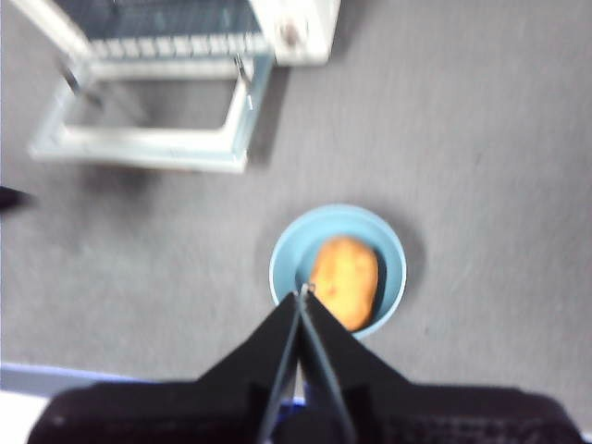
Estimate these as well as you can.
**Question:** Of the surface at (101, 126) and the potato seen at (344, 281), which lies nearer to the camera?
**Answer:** the potato seen at (344, 281)

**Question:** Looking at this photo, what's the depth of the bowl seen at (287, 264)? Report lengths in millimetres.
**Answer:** 396 mm

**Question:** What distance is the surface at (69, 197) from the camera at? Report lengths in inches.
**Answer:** 21 in

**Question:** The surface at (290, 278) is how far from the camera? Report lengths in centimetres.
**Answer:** 40 cm

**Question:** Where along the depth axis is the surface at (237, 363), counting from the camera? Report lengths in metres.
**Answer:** 0.09 m

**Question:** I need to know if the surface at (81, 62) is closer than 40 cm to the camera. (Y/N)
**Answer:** N

